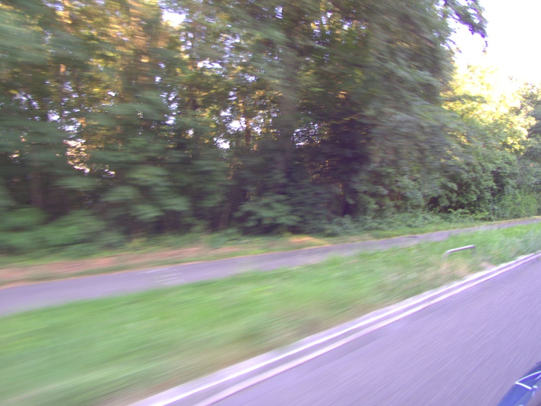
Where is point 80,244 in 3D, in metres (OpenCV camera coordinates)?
(-4.25, 0.90, 7.80)

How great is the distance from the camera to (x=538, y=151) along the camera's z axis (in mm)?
34272

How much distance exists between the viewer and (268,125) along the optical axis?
457 inches

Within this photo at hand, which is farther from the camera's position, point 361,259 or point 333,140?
point 333,140

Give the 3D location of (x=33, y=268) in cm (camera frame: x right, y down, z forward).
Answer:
(-454, 121, 660)

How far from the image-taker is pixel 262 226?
14.3 m

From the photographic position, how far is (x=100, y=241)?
29.3 ft

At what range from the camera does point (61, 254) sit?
7.73 meters

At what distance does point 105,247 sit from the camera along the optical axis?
8861 millimetres

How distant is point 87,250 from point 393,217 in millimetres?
15246

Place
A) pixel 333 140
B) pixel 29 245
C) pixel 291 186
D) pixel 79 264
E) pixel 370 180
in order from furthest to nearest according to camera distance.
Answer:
pixel 370 180 > pixel 333 140 > pixel 291 186 > pixel 29 245 > pixel 79 264

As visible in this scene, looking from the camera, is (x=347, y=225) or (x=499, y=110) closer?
(x=347, y=225)

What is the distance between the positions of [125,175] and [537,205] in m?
42.8

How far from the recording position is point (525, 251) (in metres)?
10.8

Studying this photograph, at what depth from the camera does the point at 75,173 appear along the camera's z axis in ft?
29.9

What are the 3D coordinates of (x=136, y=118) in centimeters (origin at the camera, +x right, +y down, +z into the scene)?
(-336, -203, 885)

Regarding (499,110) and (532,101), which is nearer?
(499,110)

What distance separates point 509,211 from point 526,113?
734cm

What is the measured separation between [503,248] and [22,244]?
11624 millimetres

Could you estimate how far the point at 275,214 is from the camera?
507 inches

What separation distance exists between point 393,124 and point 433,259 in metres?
3.00

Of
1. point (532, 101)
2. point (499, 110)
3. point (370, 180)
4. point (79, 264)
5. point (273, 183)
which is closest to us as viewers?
point (79, 264)

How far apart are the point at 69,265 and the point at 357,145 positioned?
12.7 m
